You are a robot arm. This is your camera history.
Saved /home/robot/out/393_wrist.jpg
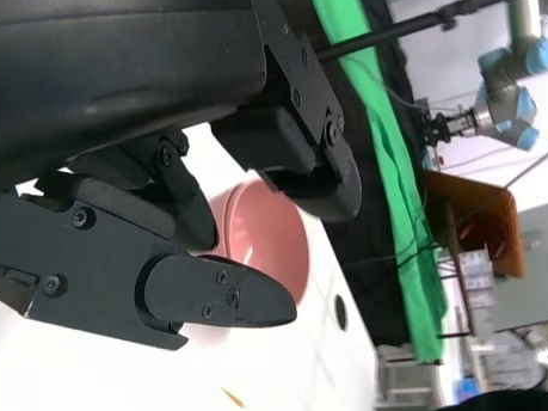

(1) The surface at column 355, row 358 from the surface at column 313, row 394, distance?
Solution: 216 mm
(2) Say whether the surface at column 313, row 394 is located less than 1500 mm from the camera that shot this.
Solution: Yes
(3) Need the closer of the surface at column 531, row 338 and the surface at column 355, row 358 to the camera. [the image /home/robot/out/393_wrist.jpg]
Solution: The surface at column 355, row 358
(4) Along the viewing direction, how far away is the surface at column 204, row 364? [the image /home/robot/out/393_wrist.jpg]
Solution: 391 mm
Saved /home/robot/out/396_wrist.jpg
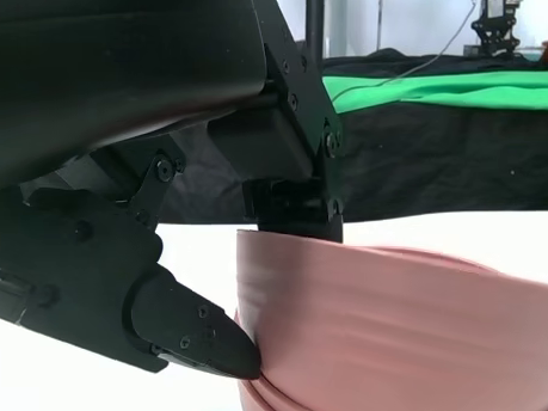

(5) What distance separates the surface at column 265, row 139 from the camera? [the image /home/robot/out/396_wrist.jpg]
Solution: 114 mm
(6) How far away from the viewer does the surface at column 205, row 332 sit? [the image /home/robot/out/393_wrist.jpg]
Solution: 405 mm
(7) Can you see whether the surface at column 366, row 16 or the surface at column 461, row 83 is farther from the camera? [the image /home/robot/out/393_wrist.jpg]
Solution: The surface at column 461, row 83
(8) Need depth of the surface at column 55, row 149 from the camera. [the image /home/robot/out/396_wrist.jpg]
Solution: 65 mm
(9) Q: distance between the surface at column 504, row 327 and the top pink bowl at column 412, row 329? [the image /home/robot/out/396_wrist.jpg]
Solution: 21 mm
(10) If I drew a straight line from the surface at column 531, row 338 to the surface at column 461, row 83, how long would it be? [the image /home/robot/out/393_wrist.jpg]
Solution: 1503 mm
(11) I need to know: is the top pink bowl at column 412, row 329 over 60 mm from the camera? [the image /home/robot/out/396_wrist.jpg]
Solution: Yes
